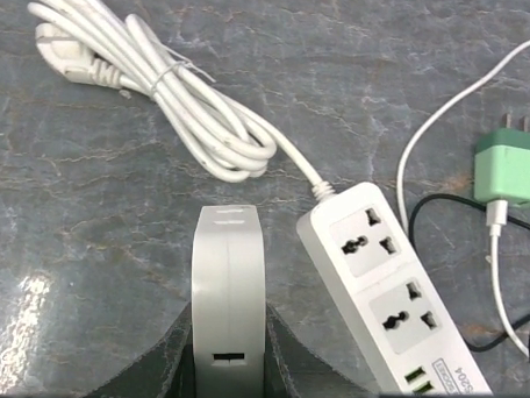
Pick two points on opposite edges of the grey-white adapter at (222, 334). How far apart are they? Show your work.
Real size ≈ 1.6 cm
Opposite edges: (192, 334), (264, 334)
Size in pixels = 264 - 192 = 72 px
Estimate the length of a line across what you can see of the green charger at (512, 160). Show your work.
Real size ≈ 5.0 cm
Opposite edges: (512, 128), (512, 205)
Size in pixels = 205 - 128 = 77 px
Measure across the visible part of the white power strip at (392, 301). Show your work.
Real size ≈ 5.6 cm
Opposite edges: (347, 327), (430, 280)
Size in pixels = sqrt((430 - 347)^2 + (327 - 280)^2) = 95 px
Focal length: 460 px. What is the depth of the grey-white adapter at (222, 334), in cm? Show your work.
Distance = focal length * real size / size in pixels = 460 * 1.6 / 72 = 10.2 cm
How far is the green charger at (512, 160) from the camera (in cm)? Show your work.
Distance = focal length * real size / size in pixels = 460 * 5.0 / 77 = 29.9 cm
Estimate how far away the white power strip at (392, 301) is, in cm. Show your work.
Distance = focal length * real size / size in pixels = 460 * 5.6 / 95 = 27.1 cm
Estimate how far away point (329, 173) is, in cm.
30.1
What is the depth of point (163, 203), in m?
0.286
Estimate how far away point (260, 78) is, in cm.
30.5
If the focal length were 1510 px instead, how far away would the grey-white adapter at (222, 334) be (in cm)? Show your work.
Distance = focal length * real size / size in pixels = 1510 * 1.6 / 72 = 33.6 cm
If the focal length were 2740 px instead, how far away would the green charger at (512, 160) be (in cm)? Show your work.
Distance = focal length * real size / size in pixels = 2740 * 5.0 / 77 = 177.9 cm
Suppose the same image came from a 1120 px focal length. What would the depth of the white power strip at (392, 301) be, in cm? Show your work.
Distance = focal length * real size / size in pixels = 1120 * 5.6 / 95 = 66.0 cm
